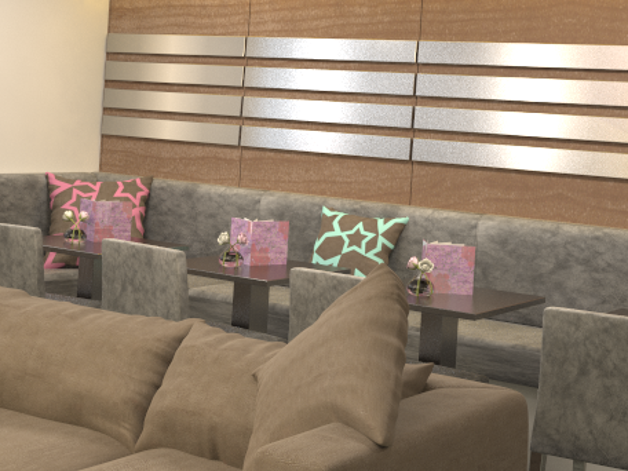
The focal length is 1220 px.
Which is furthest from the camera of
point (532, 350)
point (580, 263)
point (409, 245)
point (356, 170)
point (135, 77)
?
point (135, 77)

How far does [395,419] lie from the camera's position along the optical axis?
236 cm

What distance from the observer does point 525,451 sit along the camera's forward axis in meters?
2.80

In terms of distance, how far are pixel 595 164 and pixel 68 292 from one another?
230 centimetres

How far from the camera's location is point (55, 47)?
575cm

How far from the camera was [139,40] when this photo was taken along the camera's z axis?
587 centimetres

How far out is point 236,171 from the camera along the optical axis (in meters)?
5.59

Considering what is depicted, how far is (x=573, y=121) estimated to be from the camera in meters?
4.63

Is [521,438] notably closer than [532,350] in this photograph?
Yes

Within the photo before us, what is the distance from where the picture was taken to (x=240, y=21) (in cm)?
554

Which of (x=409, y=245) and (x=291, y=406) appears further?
(x=409, y=245)

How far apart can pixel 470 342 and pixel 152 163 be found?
2175 mm

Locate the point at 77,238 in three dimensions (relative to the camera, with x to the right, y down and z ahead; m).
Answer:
(-0.91, 0.01, 4.75)

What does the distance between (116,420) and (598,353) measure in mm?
1204

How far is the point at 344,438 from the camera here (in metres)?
2.32

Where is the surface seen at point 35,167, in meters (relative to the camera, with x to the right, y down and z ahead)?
(-1.30, -0.32, 5.74)

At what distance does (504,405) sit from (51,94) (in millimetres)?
3620

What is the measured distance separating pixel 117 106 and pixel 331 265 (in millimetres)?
1656

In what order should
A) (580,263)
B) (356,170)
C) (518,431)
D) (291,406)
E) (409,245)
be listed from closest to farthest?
(291,406)
(518,431)
(580,263)
(409,245)
(356,170)

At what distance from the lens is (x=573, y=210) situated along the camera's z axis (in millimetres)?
4670

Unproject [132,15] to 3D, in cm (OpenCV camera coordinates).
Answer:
(-89, -107, 591)

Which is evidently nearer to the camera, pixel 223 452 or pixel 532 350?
pixel 223 452

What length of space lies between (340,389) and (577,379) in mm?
920
